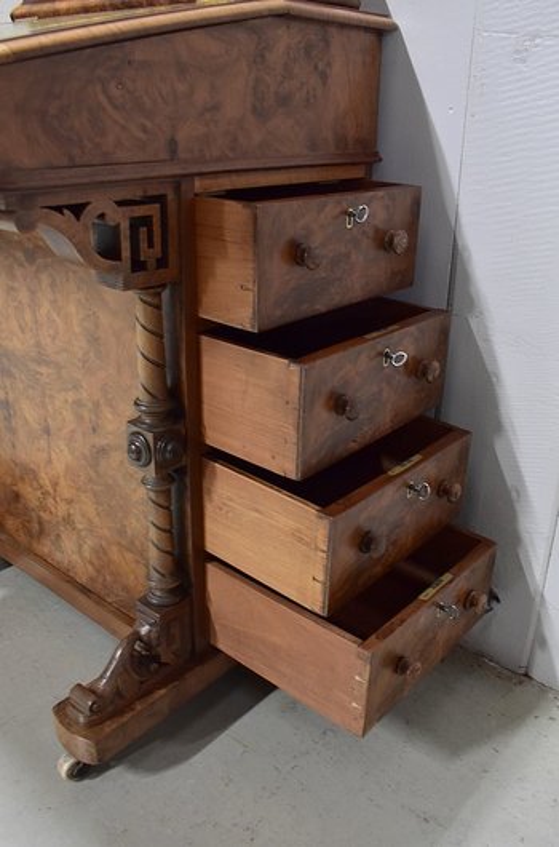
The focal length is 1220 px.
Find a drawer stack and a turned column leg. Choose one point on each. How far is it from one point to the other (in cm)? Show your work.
Drawer stack: at (329, 449), depth ≈ 113.2 cm
Turned column leg: at (163, 563), depth ≈ 123.1 cm
Gap across the image ≈ 20.2 cm
Depth gap = 123.1 - 113.2 = 9.9 cm
Distance = √(gap across the image² + depth gap²) = √(20.2² + 9.9²) = 22.5 cm
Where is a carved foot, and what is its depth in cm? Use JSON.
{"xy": [136, 664], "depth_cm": 123.6}
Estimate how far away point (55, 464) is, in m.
1.371
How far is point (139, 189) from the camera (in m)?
1.067
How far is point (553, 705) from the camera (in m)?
1.323
